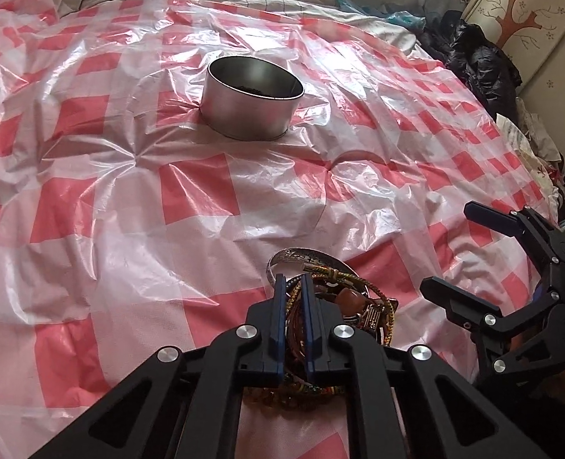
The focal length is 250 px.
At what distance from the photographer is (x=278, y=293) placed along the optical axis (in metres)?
0.105

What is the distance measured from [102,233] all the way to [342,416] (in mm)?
189

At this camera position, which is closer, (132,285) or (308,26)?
(132,285)

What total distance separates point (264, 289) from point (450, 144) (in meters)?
0.417

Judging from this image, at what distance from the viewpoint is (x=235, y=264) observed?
0.528 ft

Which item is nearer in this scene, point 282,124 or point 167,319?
point 167,319

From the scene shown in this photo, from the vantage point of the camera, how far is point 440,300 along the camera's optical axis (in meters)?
0.127

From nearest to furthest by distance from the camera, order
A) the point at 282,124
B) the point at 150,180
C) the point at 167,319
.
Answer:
the point at 167,319 < the point at 150,180 < the point at 282,124

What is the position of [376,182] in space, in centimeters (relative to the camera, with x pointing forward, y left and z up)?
(24.2, -9.5, 4.7)

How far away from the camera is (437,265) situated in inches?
7.74

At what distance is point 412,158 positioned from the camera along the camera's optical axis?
1.095ft

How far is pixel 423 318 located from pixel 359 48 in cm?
65.0

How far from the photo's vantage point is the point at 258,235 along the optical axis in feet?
0.582

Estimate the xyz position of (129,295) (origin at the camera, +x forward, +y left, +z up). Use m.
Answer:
(0.122, 0.087, -0.038)

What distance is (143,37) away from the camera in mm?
270

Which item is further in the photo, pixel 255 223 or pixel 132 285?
pixel 255 223

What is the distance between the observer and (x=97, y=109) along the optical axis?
0.565 ft

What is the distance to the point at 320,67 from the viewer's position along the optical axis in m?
0.374

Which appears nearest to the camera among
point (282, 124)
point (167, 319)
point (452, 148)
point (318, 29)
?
point (167, 319)

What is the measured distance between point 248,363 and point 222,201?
0.132 m

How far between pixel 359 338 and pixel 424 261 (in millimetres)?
157

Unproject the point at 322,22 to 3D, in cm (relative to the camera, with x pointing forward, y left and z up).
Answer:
(48.8, -9.9, 52.9)

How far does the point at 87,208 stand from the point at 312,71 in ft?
1.231
